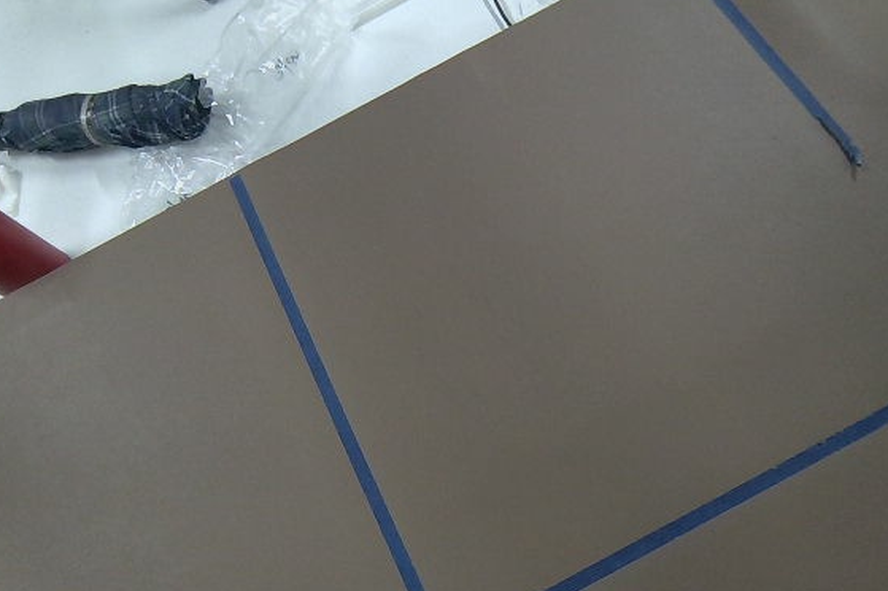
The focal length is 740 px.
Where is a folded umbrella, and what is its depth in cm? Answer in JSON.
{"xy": [92, 110], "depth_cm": 71.3}
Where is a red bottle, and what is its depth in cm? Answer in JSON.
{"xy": [3, 248], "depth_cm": 61.7}
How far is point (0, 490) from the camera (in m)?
0.539
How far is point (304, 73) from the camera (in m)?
0.706
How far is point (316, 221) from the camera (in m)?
0.566
